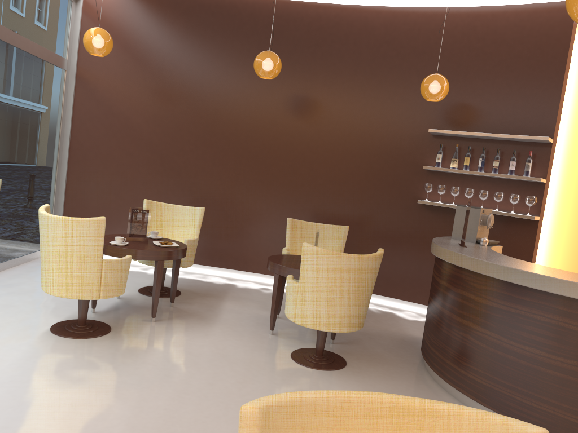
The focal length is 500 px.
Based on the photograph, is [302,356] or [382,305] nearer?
[302,356]

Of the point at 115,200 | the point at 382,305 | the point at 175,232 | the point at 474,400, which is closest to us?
the point at 474,400

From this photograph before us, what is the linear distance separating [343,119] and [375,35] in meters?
1.13

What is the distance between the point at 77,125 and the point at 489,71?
5.38 m

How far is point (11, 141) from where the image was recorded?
219 inches

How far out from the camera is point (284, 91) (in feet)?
22.0

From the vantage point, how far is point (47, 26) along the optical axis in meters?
6.04

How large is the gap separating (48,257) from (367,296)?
98.5 inches

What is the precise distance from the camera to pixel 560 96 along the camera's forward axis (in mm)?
5522

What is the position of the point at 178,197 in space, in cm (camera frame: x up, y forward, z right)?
(27, 694, -154)

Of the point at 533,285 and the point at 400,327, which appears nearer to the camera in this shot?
the point at 533,285

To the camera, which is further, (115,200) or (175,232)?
(115,200)

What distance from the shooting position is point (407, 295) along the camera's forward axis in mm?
6427

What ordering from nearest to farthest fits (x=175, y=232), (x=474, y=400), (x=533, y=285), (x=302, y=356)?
1. (x=533, y=285)
2. (x=474, y=400)
3. (x=302, y=356)
4. (x=175, y=232)

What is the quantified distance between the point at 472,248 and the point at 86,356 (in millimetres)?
3188

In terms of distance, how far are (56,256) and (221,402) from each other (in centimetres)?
171

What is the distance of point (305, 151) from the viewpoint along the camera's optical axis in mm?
6725

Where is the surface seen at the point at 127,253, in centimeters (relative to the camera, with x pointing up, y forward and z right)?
(-34, 447, -144)

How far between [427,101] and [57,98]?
476 centimetres

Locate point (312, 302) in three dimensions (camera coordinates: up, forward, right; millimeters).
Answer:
(-667, 3880, 186)

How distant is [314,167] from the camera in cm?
672

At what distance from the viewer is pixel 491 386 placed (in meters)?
3.48

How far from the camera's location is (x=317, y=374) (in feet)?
12.9
